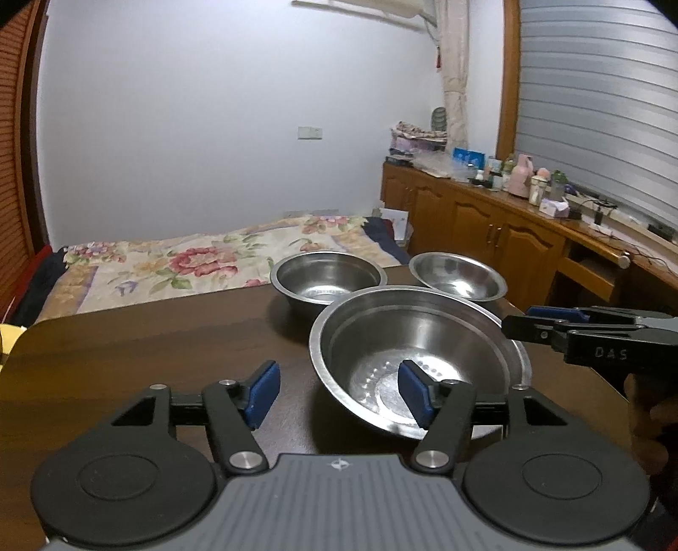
Going straight from the dark brown wooden worktop located at (148, 339) to the floral cover located at (204, 262) covers 85.9 centimetres.
Seen from the camera, the big bowl located at (416, 339) lies at a depth of 30.4 centimetres.
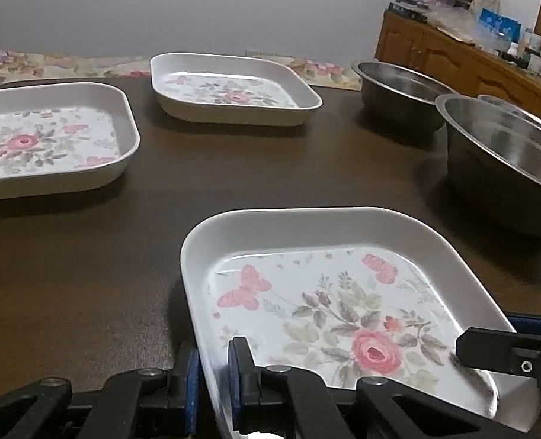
Going straight from the dark table located at (38, 264) to the point at (163, 97) covers 19.1 centimetres.
Seen from the camera, the dark table located at (38, 264) lies at a depth of 19.6 centimetres.
